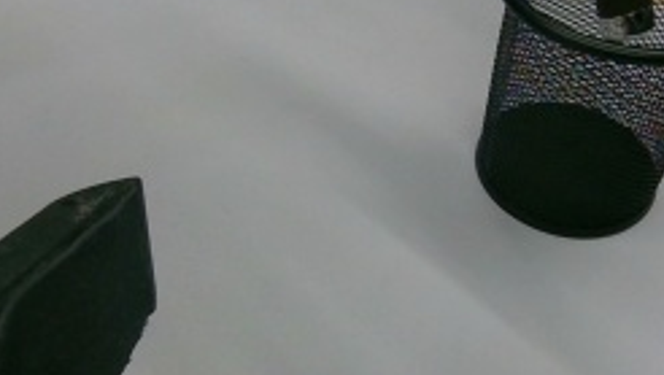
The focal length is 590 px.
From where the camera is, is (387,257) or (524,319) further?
(387,257)

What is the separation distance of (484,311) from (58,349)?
182 millimetres

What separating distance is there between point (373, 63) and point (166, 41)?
12.3 cm

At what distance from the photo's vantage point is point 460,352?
214 mm

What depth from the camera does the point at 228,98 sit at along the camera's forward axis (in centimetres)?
31.4

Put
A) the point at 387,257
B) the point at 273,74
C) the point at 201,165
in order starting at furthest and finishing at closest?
1. the point at 273,74
2. the point at 201,165
3. the point at 387,257

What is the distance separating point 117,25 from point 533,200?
0.27 meters

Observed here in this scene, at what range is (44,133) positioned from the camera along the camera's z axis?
11.91 inches

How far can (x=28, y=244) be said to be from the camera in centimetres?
7.0

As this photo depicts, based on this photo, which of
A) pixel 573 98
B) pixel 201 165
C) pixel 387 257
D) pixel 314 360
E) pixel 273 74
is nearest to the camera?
pixel 573 98

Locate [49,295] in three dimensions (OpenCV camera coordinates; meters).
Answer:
(-0.030, 0.012, 0.066)

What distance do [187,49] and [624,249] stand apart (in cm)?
25.4

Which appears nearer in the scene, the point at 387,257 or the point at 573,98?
the point at 573,98

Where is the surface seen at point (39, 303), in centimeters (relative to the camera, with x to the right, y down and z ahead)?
(-3.0, 1.2, 6.4)

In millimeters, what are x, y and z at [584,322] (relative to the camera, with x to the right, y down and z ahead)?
(96, 51, 218)

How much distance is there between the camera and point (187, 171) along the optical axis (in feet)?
0.92

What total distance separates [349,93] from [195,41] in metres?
0.10

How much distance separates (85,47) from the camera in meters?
0.35

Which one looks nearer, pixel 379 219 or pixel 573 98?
pixel 573 98

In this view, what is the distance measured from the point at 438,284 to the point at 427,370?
1.42 inches

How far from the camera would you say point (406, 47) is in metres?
0.34

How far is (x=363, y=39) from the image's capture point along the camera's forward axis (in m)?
0.34

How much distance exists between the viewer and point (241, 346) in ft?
0.73
